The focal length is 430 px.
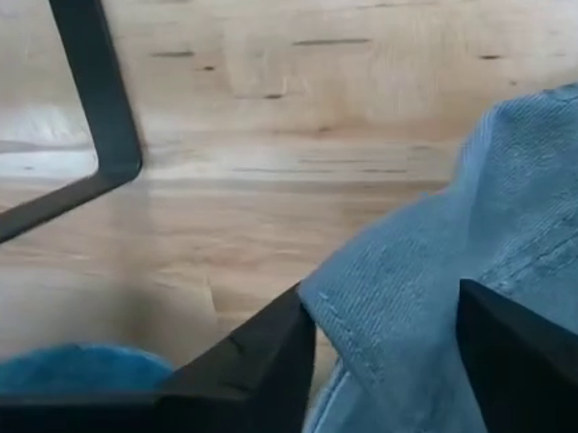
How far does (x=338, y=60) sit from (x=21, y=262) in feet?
0.468

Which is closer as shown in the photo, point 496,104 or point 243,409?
point 243,409

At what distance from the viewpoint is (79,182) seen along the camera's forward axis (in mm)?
136

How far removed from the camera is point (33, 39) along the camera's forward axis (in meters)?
0.139

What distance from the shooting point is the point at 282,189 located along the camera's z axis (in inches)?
5.23

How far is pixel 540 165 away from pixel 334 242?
63 millimetres

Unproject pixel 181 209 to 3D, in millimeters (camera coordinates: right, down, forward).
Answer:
(-34, -2, 147)

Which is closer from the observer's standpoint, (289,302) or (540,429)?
(540,429)

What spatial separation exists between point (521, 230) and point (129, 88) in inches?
4.64

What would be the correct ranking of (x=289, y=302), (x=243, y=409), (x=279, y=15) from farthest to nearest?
(x=279, y=15), (x=289, y=302), (x=243, y=409)

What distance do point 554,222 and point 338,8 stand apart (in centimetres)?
7.7

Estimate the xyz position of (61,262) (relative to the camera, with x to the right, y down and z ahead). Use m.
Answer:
(-0.083, 0.017, 0.172)

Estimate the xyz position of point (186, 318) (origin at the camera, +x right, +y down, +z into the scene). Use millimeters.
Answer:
(-37, 37, 164)

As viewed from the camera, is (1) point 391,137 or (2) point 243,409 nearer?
(2) point 243,409

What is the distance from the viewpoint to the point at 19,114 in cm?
15.1

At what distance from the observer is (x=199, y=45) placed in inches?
4.88

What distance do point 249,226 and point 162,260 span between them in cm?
3.7

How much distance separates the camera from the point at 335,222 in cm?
13.2

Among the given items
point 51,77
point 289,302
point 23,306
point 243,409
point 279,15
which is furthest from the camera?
point 23,306

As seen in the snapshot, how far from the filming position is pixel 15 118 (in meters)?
0.152

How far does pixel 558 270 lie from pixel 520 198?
21 mm

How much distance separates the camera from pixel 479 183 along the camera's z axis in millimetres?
99

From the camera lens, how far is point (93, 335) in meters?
0.182
